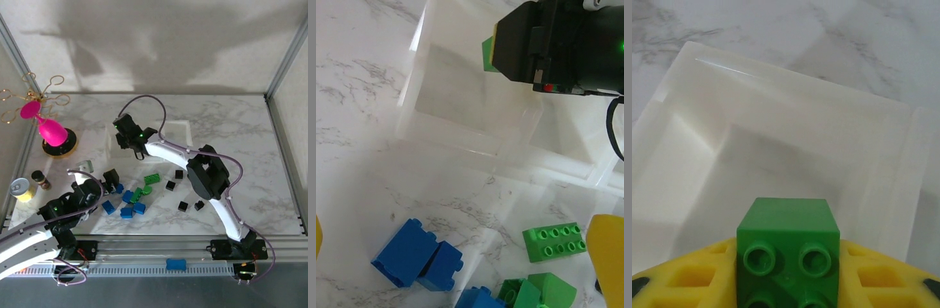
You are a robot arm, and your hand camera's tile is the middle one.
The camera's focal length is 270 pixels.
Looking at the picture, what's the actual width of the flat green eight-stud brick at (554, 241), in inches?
1.2 in, roughly.
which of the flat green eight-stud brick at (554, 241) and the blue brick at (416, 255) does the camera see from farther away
The flat green eight-stud brick is farther.
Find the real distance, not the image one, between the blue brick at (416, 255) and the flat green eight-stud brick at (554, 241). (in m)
~0.149 m
